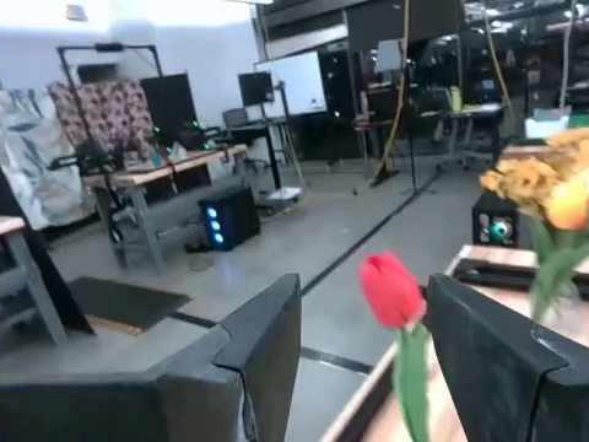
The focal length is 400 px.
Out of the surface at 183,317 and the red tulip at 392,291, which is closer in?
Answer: red tulip at 392,291
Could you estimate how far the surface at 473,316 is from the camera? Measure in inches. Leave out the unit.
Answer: 3.0
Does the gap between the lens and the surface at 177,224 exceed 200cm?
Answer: Yes.
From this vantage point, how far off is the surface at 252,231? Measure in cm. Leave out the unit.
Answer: 396.2
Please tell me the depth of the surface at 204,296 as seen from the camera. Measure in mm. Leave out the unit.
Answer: 2956
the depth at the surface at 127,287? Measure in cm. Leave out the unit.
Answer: 336.6
